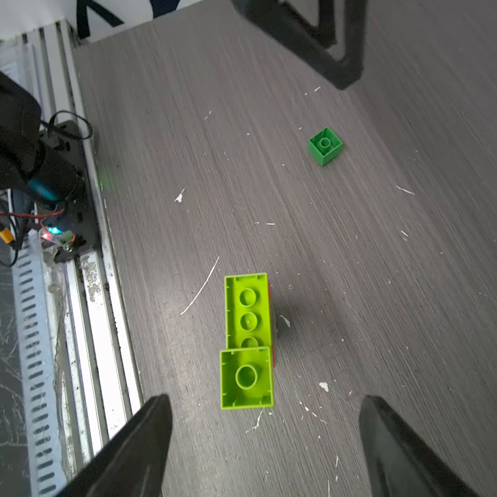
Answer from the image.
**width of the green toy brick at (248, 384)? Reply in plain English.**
roughly 3.2 cm

